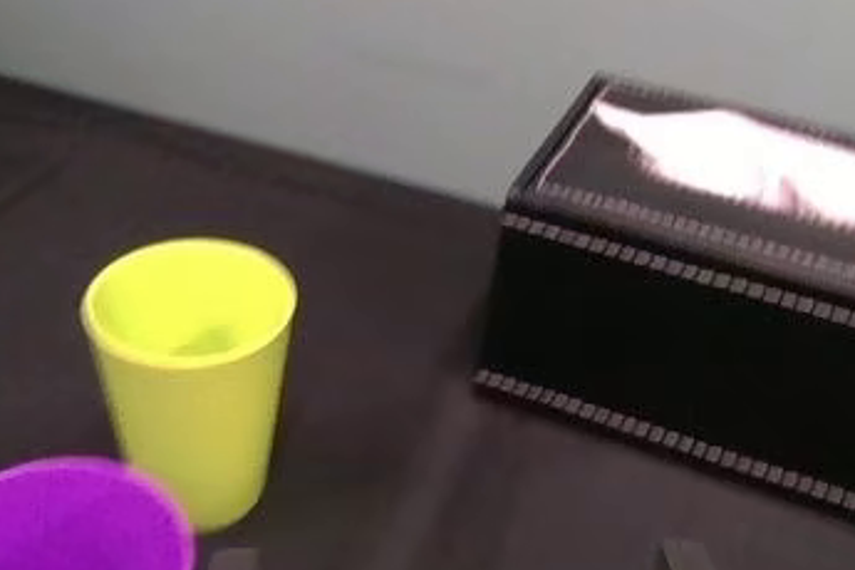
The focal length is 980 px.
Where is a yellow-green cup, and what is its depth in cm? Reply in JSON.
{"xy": [184, 318], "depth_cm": 33.5}
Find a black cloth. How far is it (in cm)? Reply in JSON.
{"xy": [454, 541], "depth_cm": 33.4}
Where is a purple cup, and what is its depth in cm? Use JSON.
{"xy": [53, 566], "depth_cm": 25.1}
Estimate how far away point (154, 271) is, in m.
0.322
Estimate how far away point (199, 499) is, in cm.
31.7
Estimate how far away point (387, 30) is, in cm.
78.8
